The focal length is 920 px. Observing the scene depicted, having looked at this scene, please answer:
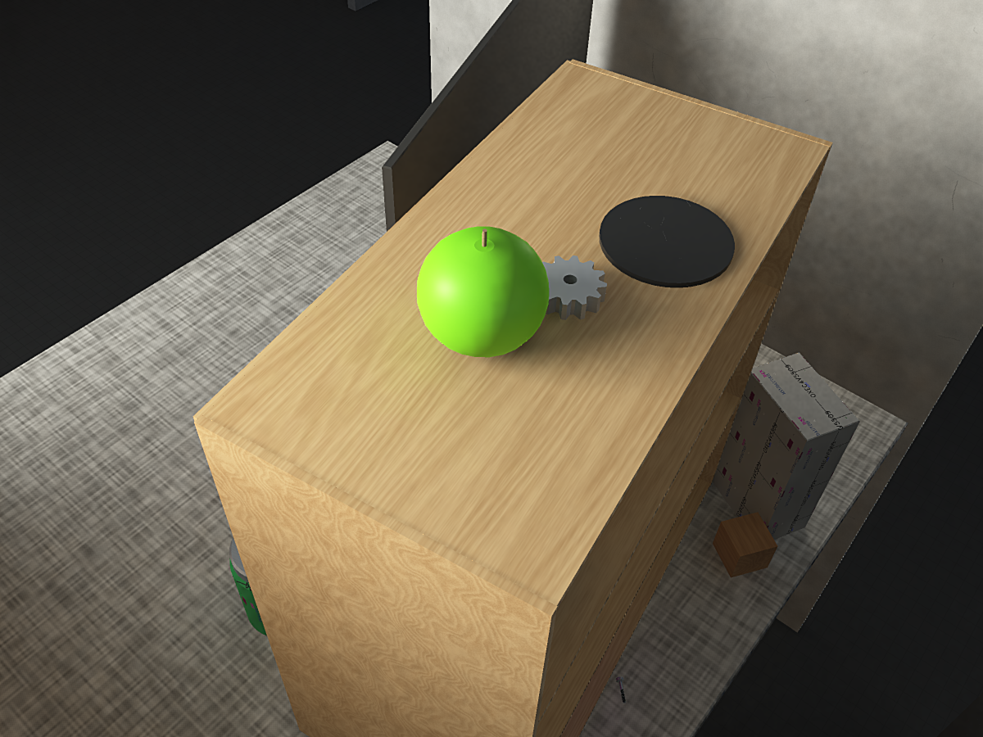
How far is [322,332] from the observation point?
0.539m

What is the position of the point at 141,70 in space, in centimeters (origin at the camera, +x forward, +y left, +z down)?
(283.3, 107.5, -91.6)

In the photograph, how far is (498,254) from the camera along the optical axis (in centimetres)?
48.7

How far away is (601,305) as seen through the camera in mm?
560

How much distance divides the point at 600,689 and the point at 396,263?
472 mm

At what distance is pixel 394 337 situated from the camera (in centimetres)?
53.7

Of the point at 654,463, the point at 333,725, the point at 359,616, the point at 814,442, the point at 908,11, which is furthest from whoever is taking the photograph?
the point at 908,11

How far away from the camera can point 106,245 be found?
2290 mm

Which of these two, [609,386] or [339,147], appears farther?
[339,147]

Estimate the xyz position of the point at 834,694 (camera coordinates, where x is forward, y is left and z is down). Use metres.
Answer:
(1.573, -0.584, 0.555)

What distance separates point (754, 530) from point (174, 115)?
2.298m

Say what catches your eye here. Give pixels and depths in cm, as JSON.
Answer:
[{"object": "coaster", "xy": [666, 241], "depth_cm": 59.5}, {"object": "box", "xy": [783, 445], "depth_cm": 85.7}]

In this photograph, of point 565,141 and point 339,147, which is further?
point 339,147

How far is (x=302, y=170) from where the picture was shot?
2514mm

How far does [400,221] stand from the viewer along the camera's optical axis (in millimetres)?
608

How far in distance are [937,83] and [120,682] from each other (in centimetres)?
98.8

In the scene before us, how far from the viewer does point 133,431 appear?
1033 millimetres

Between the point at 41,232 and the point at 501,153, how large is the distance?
2.016 metres
